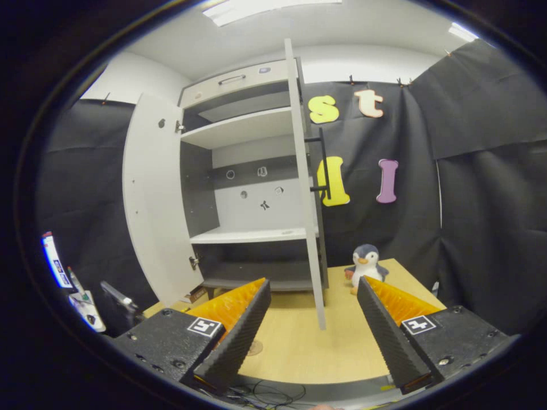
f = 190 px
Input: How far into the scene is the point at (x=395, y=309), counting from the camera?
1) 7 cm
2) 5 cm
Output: 1) 7 cm
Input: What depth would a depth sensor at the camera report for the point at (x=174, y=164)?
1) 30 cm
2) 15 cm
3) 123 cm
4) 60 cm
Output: 4) 60 cm
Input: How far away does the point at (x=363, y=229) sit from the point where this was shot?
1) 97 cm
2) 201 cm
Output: 1) 97 cm
